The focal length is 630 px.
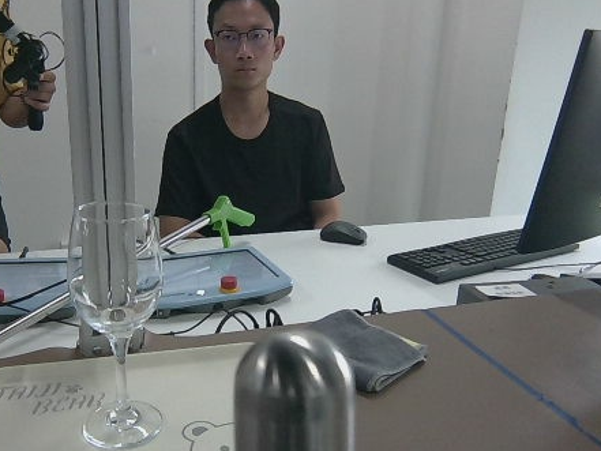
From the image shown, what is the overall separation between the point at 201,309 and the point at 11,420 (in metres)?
0.50

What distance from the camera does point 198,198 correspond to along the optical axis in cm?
166.6

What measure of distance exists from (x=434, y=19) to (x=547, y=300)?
1945 mm

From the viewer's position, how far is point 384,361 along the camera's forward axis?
672 mm

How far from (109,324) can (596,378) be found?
0.51m

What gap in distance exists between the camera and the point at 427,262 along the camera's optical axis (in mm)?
1301

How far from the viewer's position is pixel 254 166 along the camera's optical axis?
169.8 centimetres

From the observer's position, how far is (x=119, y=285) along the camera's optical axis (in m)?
0.49

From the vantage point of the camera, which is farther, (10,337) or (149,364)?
(10,337)

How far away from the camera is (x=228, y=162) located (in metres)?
1.68

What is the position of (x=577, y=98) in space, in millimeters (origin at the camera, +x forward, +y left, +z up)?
(902, -373, 170)

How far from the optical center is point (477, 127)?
96.85 inches

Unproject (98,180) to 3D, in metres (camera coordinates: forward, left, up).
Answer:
(0.616, 0.199, 0.045)

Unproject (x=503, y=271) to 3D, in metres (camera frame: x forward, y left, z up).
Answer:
(1.321, -0.410, -0.095)

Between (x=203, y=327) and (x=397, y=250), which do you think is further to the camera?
(x=397, y=250)

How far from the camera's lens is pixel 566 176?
0.96 metres

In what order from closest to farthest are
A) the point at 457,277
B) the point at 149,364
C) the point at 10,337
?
the point at 149,364, the point at 10,337, the point at 457,277

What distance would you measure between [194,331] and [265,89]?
91.2 cm

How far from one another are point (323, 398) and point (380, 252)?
51.37 inches

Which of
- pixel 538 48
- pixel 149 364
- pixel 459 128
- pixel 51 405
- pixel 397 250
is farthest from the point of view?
pixel 459 128

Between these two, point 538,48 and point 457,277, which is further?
point 538,48

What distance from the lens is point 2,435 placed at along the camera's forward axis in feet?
1.70

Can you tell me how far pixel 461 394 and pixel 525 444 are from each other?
8.8 cm
